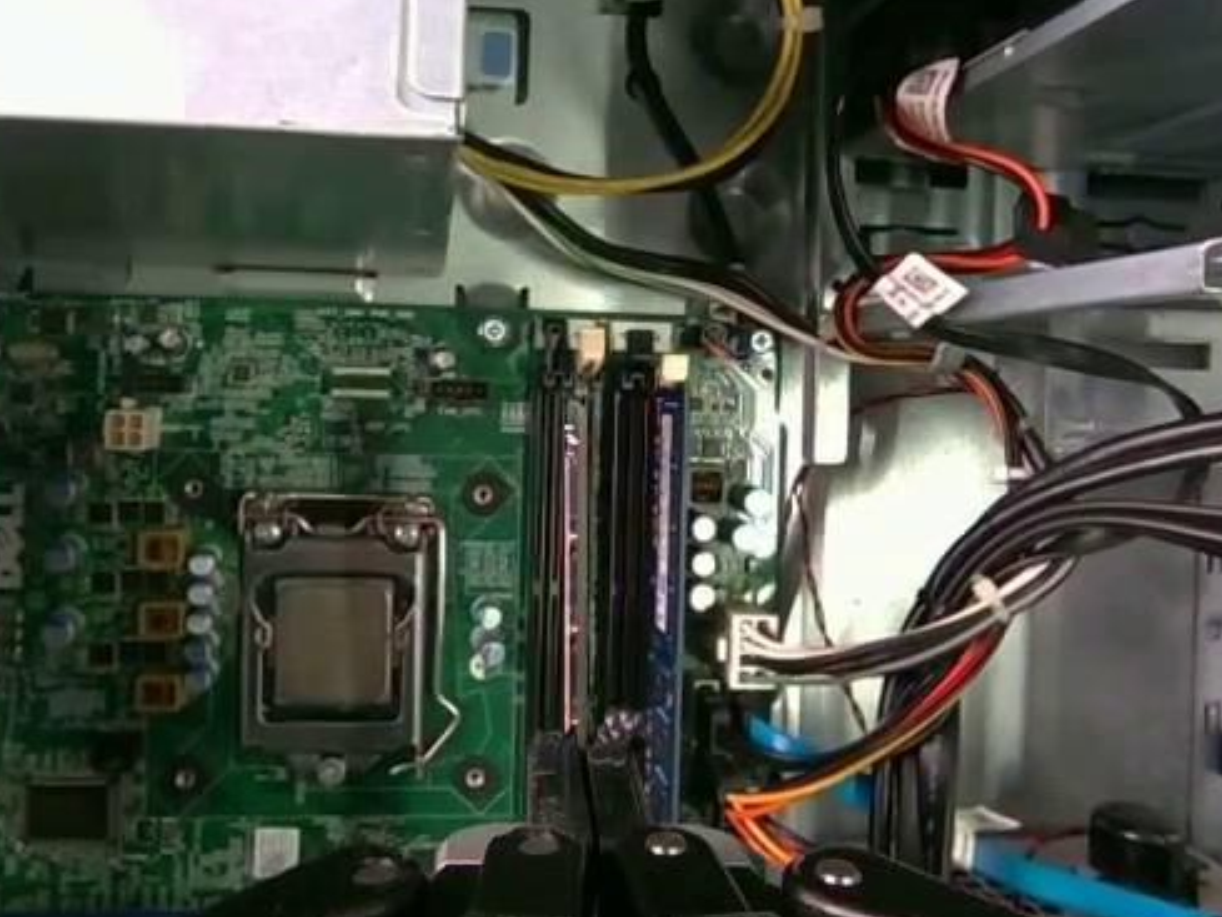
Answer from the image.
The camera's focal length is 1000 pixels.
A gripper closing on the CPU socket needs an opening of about 1.9 inches.
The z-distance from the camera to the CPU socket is 10.0 inches.
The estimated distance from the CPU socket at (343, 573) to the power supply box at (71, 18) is 6.5 inches.
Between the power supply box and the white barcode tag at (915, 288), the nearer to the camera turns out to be the power supply box.
